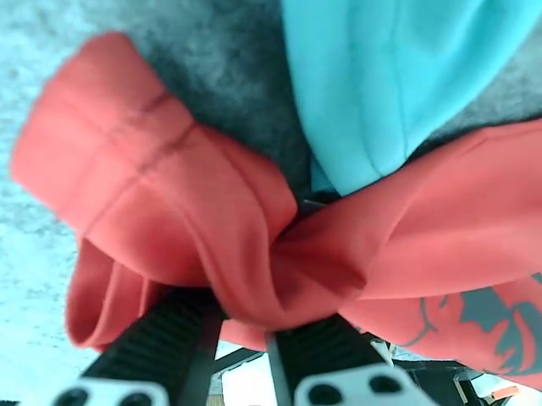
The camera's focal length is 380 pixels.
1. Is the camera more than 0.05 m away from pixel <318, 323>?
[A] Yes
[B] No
A
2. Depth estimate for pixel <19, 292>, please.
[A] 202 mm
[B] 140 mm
B
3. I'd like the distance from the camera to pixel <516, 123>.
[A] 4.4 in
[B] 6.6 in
A
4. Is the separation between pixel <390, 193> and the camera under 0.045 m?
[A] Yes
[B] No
B
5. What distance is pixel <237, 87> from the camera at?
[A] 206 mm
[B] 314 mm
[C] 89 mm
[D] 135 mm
C
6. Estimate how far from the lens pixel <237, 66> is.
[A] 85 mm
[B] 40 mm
A
